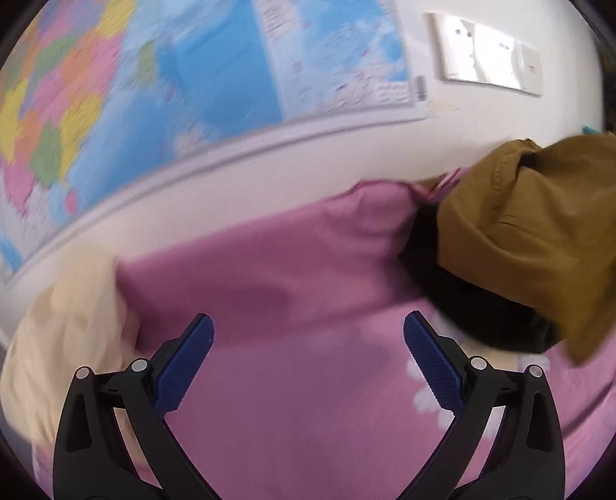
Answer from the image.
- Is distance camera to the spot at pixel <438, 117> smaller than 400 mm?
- yes
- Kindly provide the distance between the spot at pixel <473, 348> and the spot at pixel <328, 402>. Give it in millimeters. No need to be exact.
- 123 mm
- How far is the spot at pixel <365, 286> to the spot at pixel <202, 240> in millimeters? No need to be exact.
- 191 mm
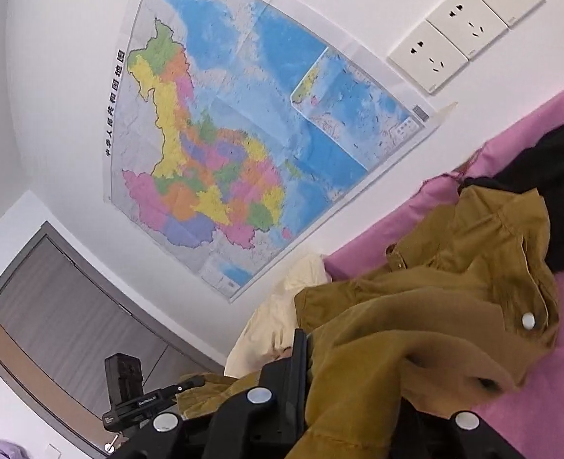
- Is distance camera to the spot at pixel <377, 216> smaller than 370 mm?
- no
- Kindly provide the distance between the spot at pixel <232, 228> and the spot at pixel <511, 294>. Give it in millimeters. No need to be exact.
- 687 mm
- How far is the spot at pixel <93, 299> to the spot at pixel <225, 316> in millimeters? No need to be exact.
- 959 mm
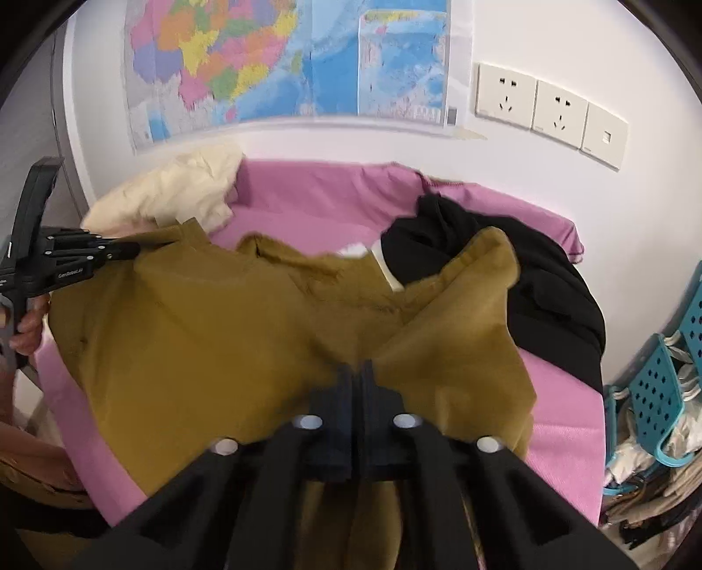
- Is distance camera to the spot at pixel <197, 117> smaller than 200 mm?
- no
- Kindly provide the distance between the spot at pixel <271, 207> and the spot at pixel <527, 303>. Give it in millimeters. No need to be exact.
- 462 mm
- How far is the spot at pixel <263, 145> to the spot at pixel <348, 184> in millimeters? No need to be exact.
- 203 mm
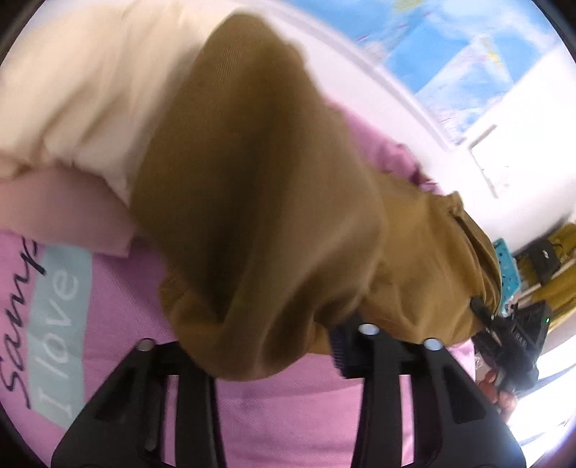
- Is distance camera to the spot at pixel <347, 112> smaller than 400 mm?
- yes
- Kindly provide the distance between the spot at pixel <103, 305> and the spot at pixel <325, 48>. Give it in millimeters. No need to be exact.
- 364 mm
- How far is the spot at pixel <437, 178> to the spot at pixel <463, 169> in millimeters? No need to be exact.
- 66 mm
